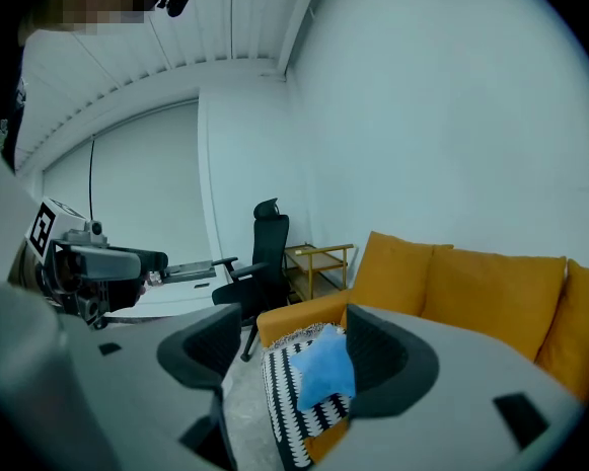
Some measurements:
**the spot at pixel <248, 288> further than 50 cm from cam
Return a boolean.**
true

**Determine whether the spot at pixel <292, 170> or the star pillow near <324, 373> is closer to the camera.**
star pillow near <324, 373>

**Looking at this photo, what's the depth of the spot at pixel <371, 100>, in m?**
0.557

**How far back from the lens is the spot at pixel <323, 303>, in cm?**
73.1

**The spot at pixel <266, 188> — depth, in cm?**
140.1

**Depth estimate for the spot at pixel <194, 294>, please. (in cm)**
132.0

